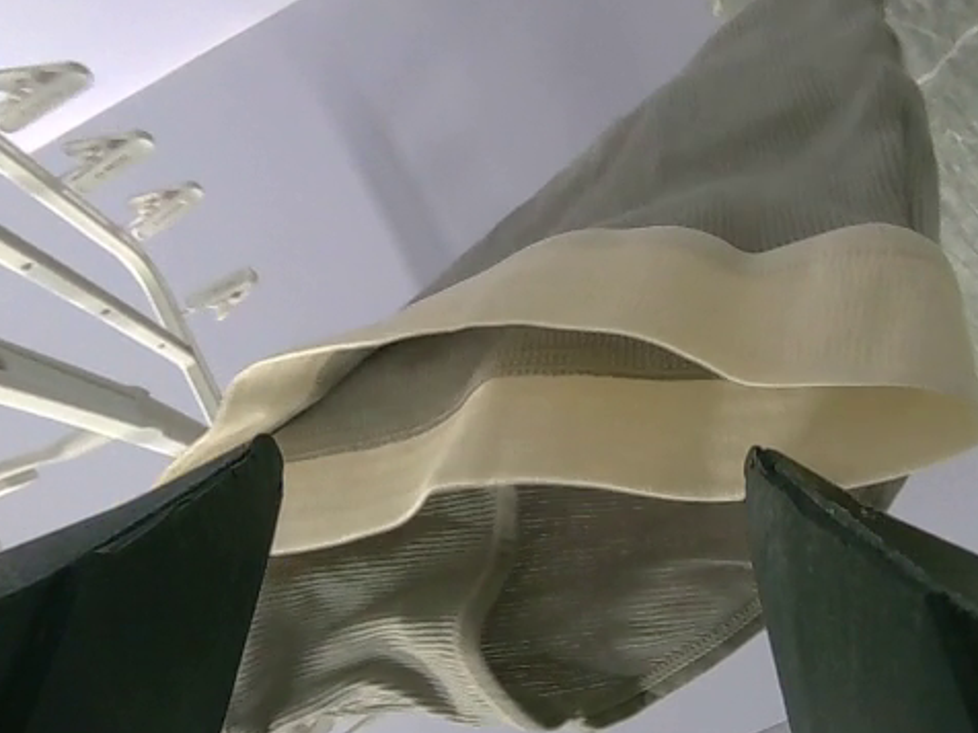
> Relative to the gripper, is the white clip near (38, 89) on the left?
yes
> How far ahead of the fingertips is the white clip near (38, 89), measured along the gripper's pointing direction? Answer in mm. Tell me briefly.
296 mm forward.
